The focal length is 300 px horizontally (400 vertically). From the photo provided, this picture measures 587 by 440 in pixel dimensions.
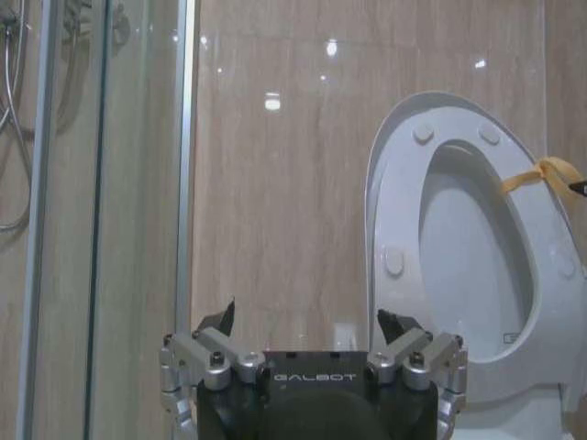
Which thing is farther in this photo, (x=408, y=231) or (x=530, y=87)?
(x=530, y=87)

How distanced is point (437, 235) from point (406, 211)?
0.09 meters

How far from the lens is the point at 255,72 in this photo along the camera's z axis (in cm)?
83.2

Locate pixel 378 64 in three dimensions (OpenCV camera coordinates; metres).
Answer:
(0.245, -0.341, 0.849)

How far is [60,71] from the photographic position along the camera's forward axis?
35.4cm

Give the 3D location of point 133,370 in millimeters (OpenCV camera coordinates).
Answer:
(-293, 204, 547)

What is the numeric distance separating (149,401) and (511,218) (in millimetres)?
760

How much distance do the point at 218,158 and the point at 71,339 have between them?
0.49 m

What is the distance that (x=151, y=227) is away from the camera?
61.2 cm

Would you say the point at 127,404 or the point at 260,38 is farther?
the point at 260,38

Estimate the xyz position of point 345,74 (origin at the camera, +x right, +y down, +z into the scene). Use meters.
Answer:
(0.149, -0.316, 0.844)

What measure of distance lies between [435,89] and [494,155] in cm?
32.9

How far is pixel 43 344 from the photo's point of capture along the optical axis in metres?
0.33

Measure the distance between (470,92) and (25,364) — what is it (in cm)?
101.5

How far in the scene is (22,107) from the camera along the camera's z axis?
77.2 cm

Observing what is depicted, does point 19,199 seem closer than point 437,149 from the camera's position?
No

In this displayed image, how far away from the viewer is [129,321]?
523mm

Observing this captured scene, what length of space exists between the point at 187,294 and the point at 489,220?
665 millimetres

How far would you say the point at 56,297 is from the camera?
33.9 centimetres

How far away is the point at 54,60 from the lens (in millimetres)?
347

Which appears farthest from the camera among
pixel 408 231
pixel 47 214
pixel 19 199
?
pixel 19 199

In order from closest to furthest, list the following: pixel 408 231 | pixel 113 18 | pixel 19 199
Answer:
1. pixel 113 18
2. pixel 408 231
3. pixel 19 199

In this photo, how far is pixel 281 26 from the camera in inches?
33.76
